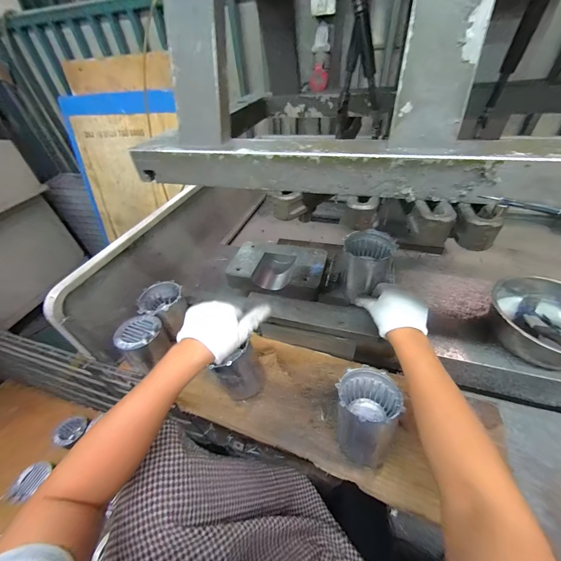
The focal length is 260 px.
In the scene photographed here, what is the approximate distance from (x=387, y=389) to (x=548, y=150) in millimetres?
354

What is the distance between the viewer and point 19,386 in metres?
0.985

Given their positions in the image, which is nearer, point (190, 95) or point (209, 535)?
point (190, 95)

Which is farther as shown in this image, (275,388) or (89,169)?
(89,169)

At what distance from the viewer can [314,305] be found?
54.2cm

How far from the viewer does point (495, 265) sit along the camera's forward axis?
84.0cm

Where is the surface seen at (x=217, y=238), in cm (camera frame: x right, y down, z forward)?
(-22.8, -15.4, 94.8)

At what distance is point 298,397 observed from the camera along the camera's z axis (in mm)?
515

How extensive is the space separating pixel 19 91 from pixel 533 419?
9.102ft

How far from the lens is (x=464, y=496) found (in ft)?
0.845

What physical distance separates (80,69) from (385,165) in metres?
1.951

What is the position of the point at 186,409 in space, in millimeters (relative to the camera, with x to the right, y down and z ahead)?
(-184, 252, 510)

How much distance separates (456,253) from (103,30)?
189.9 centimetres

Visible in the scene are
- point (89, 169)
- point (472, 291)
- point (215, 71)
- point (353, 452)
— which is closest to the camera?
point (215, 71)

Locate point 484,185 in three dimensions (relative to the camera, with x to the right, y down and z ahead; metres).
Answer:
(0.177, -0.082, 0.227)

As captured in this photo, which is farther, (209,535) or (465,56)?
(209,535)

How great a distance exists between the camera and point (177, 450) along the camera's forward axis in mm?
393

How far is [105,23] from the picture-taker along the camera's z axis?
49.92 inches

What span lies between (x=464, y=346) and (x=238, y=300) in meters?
0.480

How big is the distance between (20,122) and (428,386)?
2.750 meters

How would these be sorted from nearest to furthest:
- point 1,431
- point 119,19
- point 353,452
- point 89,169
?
point 353,452
point 1,431
point 119,19
point 89,169

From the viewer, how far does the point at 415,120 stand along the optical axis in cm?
23.6

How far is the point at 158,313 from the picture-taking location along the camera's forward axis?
553 millimetres
